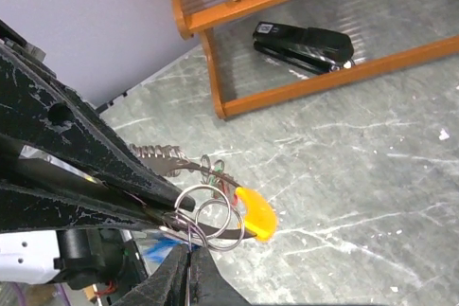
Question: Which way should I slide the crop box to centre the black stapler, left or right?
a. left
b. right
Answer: b

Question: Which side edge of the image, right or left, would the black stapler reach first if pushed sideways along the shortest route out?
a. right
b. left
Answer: a

